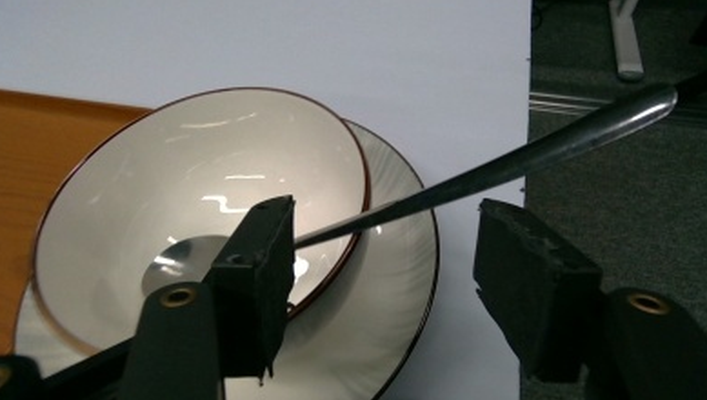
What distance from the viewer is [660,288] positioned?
0.910 meters

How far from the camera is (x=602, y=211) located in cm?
104.7

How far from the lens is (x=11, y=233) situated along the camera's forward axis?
0.223 m

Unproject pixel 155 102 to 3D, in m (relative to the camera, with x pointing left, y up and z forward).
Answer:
(0.149, 0.073, 0.292)

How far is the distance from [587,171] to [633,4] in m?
0.852

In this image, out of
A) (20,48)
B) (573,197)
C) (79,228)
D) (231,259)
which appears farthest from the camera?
(573,197)

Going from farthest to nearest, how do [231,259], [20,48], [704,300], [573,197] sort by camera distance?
[573,197] > [704,300] > [20,48] > [231,259]

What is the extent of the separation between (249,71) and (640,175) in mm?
1193

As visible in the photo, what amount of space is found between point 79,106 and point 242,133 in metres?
0.190

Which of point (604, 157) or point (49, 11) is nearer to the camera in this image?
point (49, 11)

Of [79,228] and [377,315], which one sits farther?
[377,315]

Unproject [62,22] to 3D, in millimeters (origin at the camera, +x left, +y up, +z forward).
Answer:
(297, 181, 393)

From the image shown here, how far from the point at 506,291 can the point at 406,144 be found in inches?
6.54

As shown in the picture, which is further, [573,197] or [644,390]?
[573,197]

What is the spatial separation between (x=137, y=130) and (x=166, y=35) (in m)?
0.241

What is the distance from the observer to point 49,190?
242 mm

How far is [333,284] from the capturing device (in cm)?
9.9

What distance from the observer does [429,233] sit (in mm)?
179

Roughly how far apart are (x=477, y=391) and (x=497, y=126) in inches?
6.15

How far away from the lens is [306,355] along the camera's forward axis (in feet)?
0.530

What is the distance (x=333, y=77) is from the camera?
0.953 feet

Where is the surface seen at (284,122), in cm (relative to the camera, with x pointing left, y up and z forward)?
(3.0, 3.3, 16.8)

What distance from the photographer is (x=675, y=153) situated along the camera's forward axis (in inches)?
45.01
